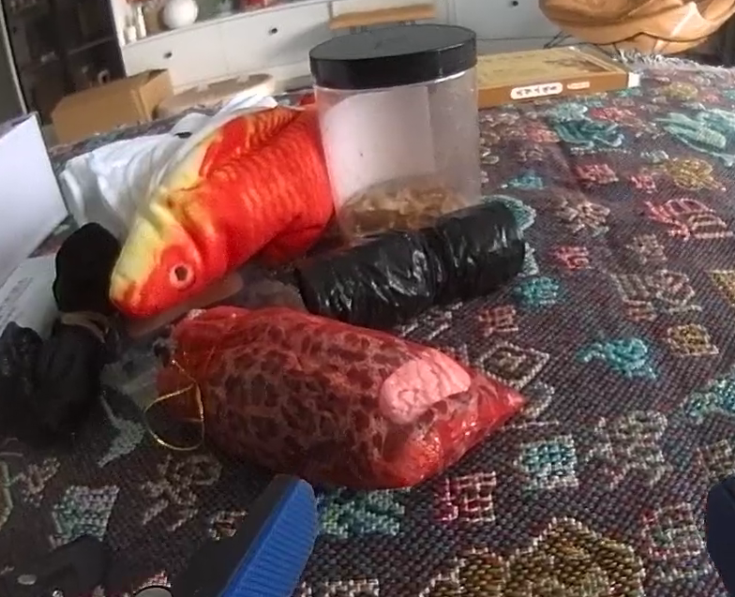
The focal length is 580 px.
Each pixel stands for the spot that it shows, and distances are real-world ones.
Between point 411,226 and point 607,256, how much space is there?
0.11 metres

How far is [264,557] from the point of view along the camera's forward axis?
90 mm

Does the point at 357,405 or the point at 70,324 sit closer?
the point at 357,405

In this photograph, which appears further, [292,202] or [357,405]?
[292,202]

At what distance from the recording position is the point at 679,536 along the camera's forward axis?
16.0 centimetres

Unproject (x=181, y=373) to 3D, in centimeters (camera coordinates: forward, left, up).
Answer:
(22.9, 7.7, -2.9)

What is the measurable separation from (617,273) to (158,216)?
232 mm

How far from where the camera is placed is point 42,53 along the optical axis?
2.84m

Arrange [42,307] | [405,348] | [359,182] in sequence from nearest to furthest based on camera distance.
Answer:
1. [405,348]
2. [359,182]
3. [42,307]

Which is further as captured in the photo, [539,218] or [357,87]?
[539,218]

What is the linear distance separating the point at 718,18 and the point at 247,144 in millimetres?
2102

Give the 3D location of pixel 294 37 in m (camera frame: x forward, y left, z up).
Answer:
(2.712, 0.418, 1.294)

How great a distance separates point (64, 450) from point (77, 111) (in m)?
3.00

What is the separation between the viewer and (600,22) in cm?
170.0

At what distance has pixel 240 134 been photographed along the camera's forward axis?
0.29 meters

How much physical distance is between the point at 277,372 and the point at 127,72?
127.69 inches

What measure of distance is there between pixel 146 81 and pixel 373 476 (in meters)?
2.99

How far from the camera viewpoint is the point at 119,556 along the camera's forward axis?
0.20 metres

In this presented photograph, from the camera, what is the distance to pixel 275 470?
7.95 inches

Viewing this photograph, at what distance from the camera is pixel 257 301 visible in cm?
31.8

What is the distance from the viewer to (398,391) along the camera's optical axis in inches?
7.08

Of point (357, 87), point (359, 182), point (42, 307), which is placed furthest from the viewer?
point (42, 307)

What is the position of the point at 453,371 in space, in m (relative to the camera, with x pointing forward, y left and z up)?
(0.199, -0.030, -0.025)
